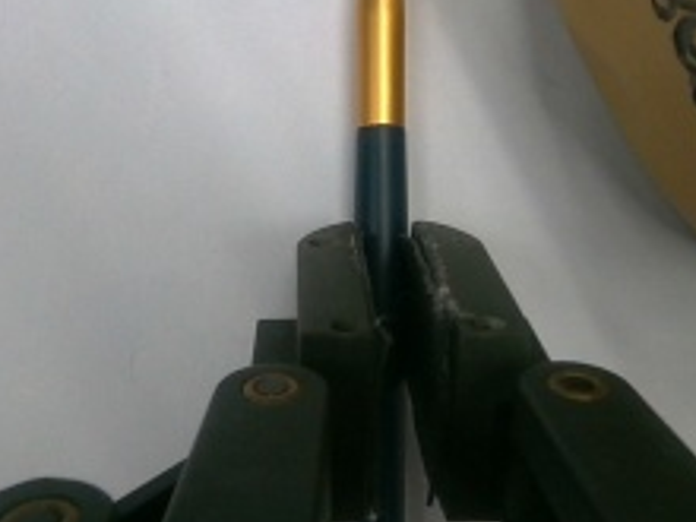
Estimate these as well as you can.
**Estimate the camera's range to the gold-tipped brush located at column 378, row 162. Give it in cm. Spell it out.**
ten centimetres

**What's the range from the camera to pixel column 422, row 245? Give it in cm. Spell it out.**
nine centimetres

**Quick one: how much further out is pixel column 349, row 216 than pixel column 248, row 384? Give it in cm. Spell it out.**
three centimetres

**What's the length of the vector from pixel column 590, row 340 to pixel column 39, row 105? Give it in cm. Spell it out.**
nine centimetres

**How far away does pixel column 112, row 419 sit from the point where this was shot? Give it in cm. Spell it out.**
eleven centimetres

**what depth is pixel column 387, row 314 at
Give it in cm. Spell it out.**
ten centimetres

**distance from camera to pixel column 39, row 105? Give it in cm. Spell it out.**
eleven centimetres

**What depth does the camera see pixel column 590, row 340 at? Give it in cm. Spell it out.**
eleven centimetres

